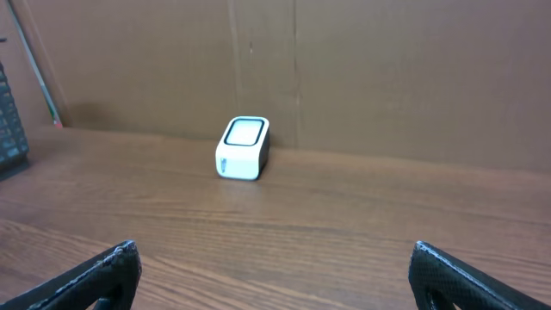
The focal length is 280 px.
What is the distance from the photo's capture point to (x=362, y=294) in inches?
12.55

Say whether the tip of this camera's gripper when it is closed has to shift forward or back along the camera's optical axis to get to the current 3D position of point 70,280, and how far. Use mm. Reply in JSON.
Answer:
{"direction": "back", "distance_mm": 29}

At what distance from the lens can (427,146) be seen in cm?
57.5

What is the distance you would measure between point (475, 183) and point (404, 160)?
133 mm

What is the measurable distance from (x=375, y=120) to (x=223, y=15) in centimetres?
39.6

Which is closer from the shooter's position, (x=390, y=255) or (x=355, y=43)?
(x=390, y=255)

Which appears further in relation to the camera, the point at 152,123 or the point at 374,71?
the point at 152,123

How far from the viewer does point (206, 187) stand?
0.540 m

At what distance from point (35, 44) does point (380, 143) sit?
3.357ft

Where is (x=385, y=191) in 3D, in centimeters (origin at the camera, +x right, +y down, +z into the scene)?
(19.9, 6.7, 49.4)

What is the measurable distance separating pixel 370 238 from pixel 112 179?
51.7cm

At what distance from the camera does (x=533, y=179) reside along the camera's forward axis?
50.2 centimetres

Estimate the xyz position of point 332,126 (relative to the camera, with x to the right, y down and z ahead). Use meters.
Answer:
(0.133, -0.061, 0.623)

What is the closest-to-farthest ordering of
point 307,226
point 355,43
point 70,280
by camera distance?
1. point 70,280
2. point 307,226
3. point 355,43

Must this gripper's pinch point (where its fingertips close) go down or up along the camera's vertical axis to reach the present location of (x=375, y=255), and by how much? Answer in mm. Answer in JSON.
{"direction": "down", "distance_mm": 100}

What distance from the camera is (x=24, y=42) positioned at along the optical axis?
84.6 cm

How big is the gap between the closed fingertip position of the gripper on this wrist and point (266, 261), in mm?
296

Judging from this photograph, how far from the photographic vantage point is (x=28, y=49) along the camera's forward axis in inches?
33.54

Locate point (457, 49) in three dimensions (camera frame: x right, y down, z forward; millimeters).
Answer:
(325, -184, 487)

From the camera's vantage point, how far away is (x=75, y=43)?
2.562ft

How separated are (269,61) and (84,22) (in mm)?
535

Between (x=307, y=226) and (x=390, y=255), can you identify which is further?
(x=307, y=226)

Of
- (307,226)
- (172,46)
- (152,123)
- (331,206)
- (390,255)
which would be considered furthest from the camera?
(152,123)

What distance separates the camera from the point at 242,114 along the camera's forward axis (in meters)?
0.686

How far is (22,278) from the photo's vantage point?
14.34 inches

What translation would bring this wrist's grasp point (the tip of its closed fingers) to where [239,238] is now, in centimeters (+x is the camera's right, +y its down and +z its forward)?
(-4.9, 9.0, 31.6)

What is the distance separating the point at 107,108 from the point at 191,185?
0.497 metres
